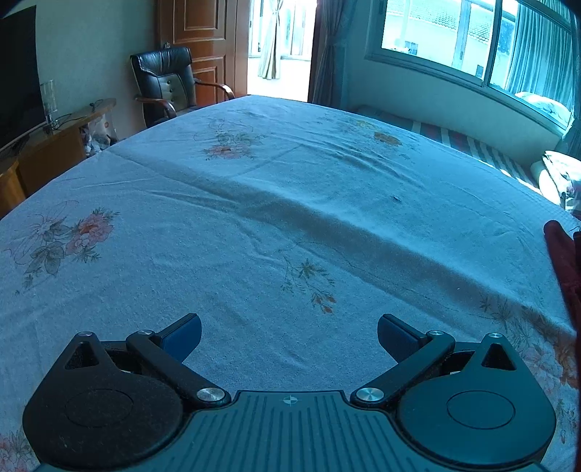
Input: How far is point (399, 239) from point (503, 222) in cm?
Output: 20.5 cm.
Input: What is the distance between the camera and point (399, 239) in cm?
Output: 24.4 cm.
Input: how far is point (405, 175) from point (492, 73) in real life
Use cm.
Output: 184.8 cm.
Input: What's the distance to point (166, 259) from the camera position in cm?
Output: 20.6 cm.
